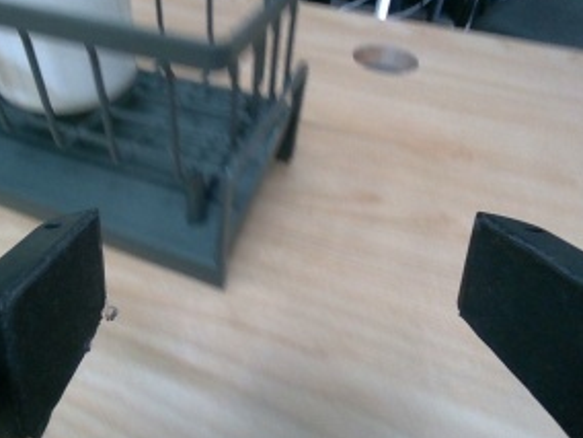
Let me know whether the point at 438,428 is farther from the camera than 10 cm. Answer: Yes.
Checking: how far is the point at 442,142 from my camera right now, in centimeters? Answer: Roughly 27.8 cm.
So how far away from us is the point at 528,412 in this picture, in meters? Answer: Roughly 0.166 m.
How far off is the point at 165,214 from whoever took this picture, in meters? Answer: Roughly 0.186 m.
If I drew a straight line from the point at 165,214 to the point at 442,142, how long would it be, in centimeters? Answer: Roughly 17.5 cm.
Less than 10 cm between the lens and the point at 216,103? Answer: No.
